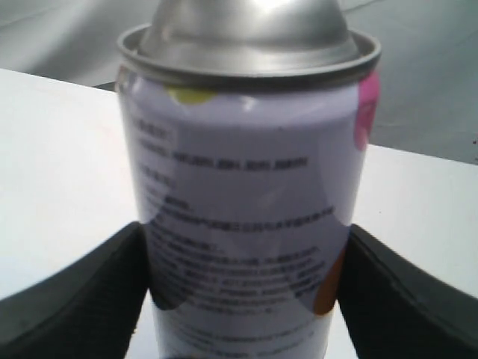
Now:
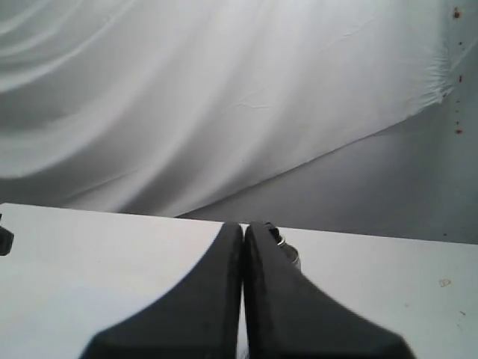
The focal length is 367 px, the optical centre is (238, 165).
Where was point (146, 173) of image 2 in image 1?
[70, 17]
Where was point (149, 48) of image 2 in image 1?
out of view
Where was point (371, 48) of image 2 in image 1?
out of view
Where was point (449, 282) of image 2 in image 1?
out of view
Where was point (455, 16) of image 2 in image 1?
out of view
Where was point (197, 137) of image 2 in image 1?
out of view
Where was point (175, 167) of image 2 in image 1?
[113, 13]
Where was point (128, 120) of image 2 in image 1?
out of view
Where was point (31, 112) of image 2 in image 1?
out of view
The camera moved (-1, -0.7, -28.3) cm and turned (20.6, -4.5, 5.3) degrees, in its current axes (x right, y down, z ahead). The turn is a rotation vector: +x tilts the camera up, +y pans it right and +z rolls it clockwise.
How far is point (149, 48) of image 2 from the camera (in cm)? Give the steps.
In image 1: out of view, so can't triangulate
Estimated depth ≈ 101.2 cm
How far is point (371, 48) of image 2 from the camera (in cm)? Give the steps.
In image 1: out of view, so can't triangulate
Estimated depth ≈ 87.3 cm
